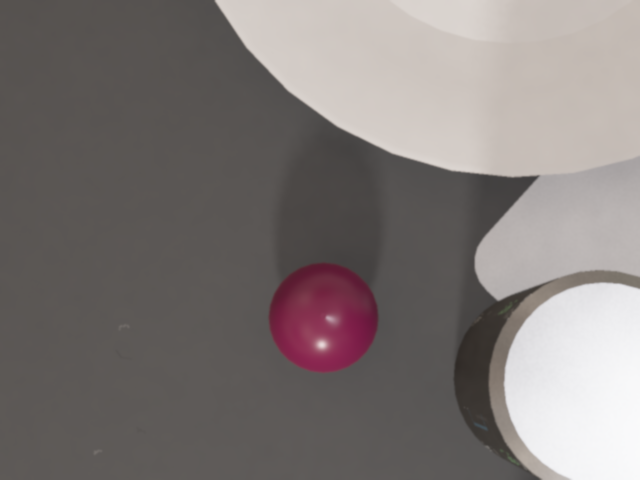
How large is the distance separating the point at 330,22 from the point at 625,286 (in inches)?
6.86

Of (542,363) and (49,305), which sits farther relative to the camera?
(49,305)

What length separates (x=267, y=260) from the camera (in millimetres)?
529

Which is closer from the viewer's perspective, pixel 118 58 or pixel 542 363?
pixel 542 363

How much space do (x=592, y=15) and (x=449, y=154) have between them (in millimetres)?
82

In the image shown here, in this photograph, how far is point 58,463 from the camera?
0.52 metres

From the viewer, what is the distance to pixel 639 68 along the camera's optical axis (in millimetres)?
522

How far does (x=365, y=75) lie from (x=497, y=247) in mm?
82

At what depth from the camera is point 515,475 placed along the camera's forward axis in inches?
20.55

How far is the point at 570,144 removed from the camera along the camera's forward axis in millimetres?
511

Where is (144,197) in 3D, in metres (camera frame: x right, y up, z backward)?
(-0.067, 0.016, -0.532)

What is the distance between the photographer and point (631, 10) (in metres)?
0.53

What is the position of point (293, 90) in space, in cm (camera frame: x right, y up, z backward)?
(-1.0, 5.4, -51.0)

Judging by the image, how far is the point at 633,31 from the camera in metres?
0.53

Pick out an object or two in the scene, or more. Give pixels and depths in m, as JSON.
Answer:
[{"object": "ball", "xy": [323, 317], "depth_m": 0.487}]

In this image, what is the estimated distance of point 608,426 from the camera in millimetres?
402

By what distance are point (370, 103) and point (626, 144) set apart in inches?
3.71
